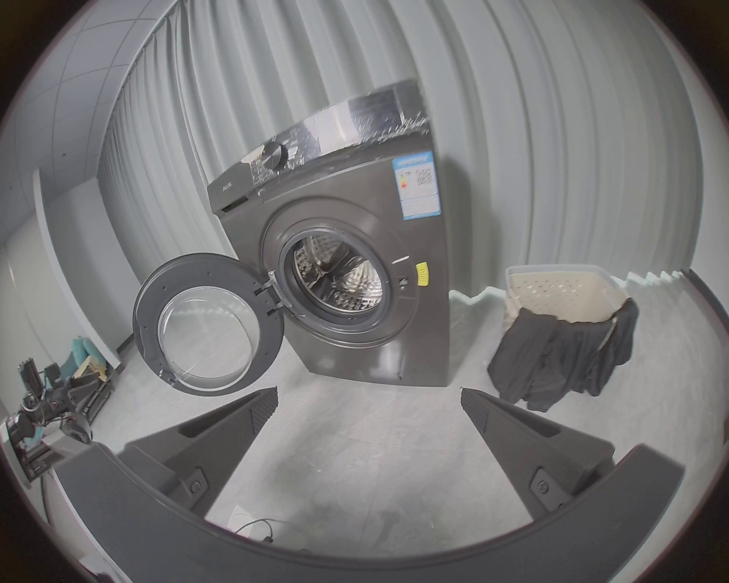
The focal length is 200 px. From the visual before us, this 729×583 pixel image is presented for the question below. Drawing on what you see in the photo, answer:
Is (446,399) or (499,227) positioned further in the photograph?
(499,227)

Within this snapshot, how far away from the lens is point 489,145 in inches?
25.02

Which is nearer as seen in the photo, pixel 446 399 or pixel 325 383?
pixel 446 399

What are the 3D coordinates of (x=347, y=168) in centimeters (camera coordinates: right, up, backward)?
(-3.3, 22.7, -32.8)

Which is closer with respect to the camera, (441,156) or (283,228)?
(283,228)

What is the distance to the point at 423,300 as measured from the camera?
1.485 ft

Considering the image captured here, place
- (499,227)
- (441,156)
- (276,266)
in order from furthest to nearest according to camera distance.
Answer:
(499,227), (441,156), (276,266)

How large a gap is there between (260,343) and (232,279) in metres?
0.220

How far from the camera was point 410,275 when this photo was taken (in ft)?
1.412

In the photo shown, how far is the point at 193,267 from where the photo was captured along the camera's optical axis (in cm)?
40.7

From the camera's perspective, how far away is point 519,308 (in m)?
0.417

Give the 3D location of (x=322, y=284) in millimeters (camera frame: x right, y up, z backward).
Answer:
(-180, 28, -825)

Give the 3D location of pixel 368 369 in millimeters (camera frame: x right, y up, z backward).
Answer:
(10, -283, -688)

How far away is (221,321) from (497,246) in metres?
1.176

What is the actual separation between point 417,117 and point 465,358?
80.0 cm

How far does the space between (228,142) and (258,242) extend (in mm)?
927

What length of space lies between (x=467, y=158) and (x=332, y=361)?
0.956 m

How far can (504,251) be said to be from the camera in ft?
2.776

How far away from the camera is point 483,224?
2.608ft

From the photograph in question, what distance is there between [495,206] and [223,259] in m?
1.077

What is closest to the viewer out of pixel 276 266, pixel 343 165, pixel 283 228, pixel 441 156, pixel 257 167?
pixel 343 165

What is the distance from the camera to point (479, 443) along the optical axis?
454mm

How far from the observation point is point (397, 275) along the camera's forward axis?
44.2cm
